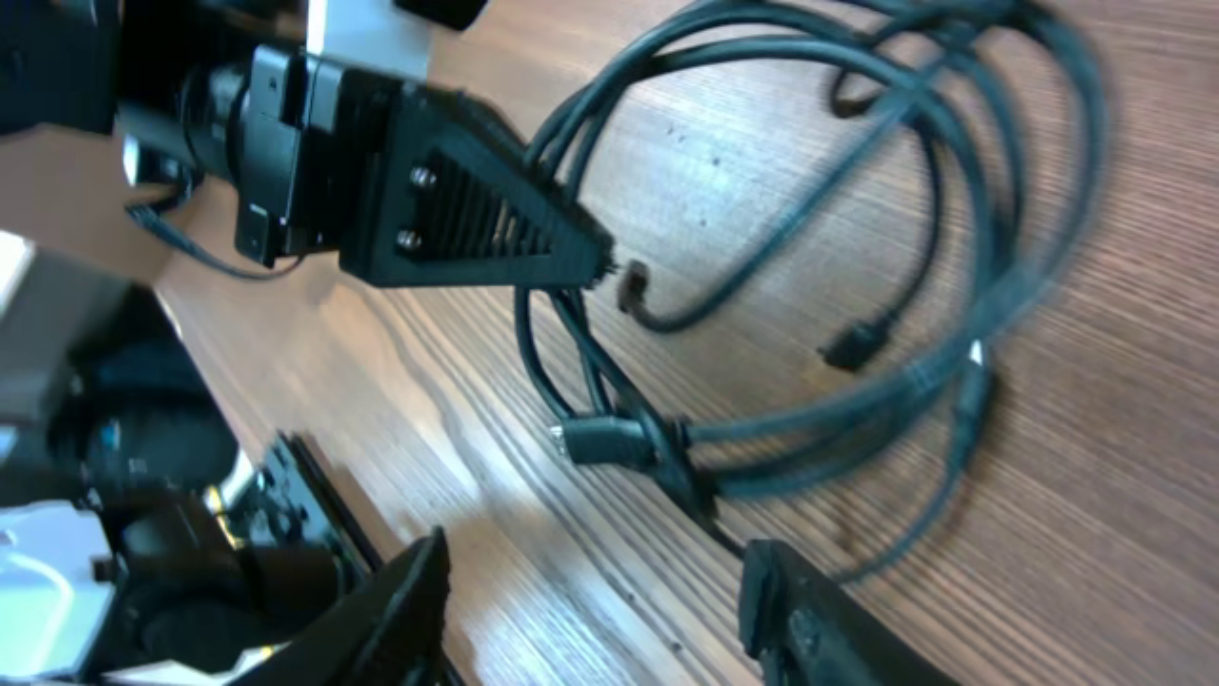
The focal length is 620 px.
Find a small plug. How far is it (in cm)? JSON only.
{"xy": [861, 342], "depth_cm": 29.3}
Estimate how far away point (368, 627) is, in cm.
6.5
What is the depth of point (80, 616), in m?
0.262
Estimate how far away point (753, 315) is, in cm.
32.5
